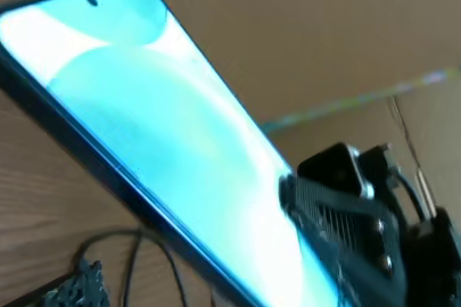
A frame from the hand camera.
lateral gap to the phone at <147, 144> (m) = left 0.03
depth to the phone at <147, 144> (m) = 0.09
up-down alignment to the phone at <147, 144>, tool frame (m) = up 0.03
